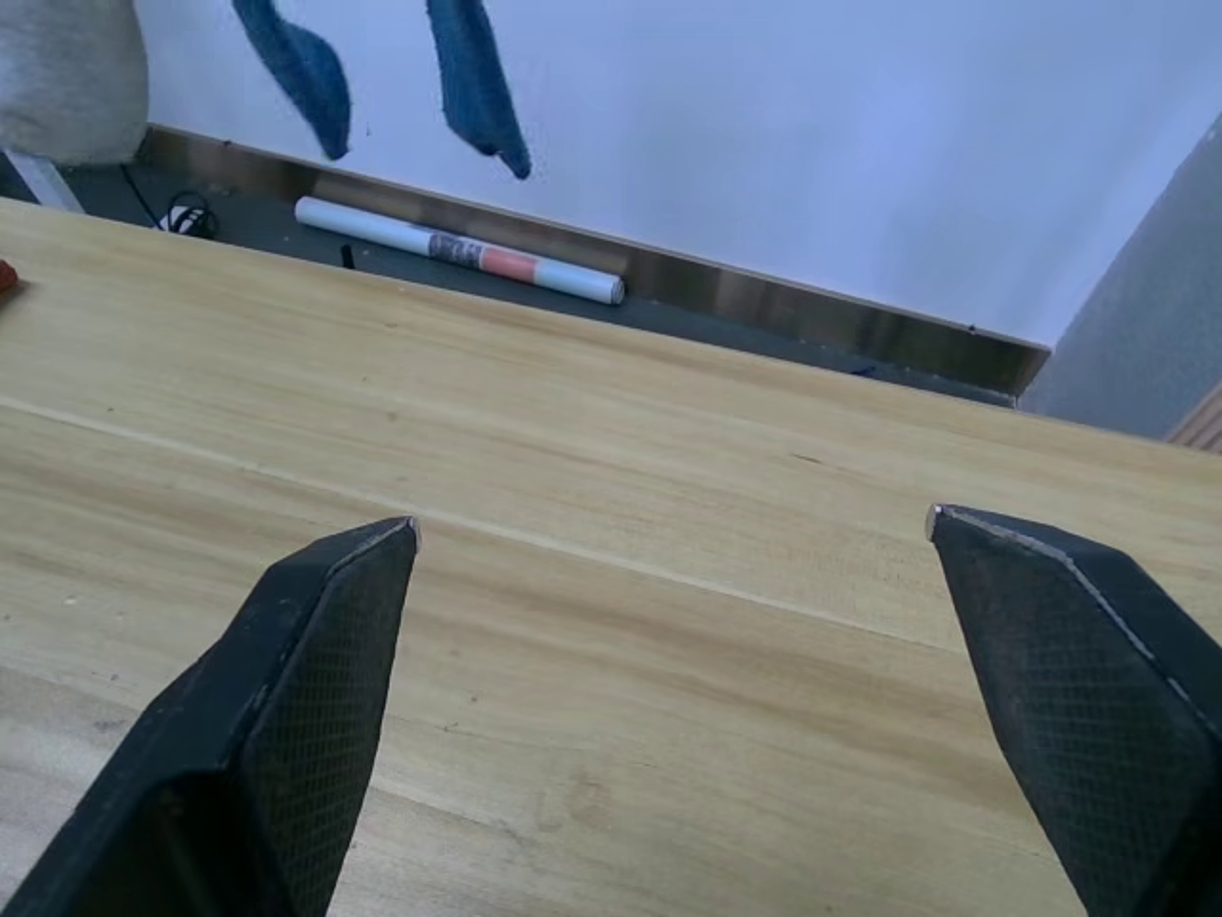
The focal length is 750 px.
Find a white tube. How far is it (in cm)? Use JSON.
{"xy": [604, 287], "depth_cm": 119.1}
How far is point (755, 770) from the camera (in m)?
0.197
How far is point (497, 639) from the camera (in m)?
0.220
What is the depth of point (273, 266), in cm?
32.8
